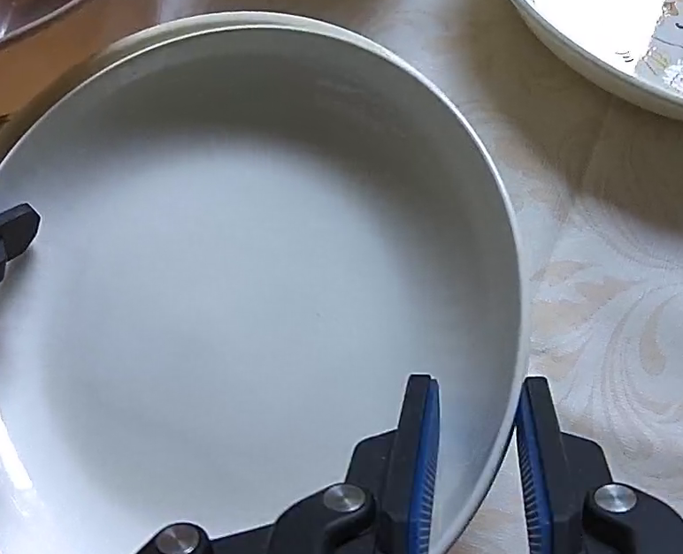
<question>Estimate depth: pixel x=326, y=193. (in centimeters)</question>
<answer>Approximately 16.3 centimeters.</answer>
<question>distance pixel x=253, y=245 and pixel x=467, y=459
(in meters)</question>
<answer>Close to 0.088 meters.</answer>
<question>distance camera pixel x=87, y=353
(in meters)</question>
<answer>The camera is 0.158 meters from pixel x=87, y=353.</answer>
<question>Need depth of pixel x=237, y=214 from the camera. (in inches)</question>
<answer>I'd estimate 6.6 inches.</answer>
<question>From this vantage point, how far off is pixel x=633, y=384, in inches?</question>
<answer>Approximately 5.8 inches.</answer>
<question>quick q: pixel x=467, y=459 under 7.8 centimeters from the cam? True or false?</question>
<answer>False.</answer>
